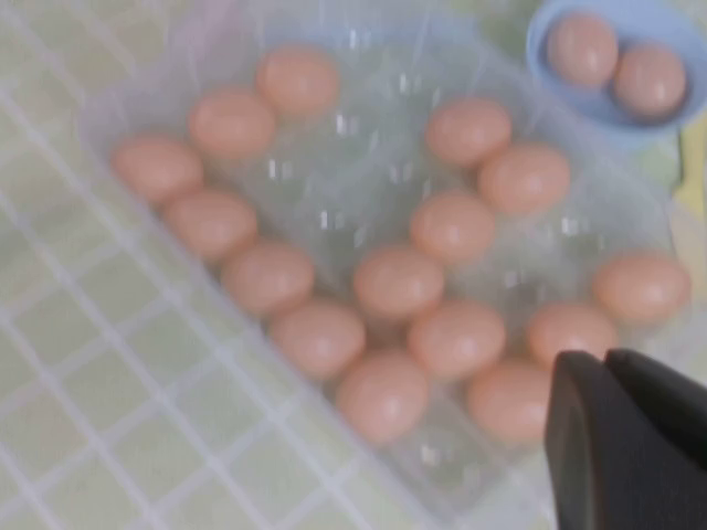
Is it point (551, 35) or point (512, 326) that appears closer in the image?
point (512, 326)

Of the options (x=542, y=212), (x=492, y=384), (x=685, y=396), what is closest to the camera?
(x=685, y=396)

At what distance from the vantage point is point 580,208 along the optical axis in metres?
0.414

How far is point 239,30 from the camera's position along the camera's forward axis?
459mm

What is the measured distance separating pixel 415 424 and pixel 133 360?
16.2 centimetres

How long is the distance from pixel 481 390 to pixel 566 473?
0.826ft

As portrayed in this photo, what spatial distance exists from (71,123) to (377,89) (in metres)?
0.201

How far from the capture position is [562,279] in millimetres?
393

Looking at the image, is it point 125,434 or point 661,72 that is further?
point 661,72

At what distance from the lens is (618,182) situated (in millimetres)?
411

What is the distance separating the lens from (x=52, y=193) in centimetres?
41.3

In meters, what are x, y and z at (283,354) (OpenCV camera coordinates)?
(-0.033, 0.044, 0.357)

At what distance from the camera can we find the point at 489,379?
352 millimetres

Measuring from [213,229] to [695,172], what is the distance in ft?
1.009

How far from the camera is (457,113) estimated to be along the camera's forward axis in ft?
1.329

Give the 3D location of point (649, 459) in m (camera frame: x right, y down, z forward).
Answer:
(0.035, 0.022, 0.078)

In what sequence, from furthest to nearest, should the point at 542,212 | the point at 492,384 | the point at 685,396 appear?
the point at 542,212
the point at 492,384
the point at 685,396

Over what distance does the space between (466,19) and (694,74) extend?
0.512ft

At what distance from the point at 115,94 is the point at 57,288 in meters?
0.125

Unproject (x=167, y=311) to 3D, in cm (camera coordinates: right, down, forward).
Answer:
(-10.3, 2.3, 38.8)

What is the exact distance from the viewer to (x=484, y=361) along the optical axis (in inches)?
14.00

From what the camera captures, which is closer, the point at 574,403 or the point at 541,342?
the point at 574,403

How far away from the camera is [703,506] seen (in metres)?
0.068
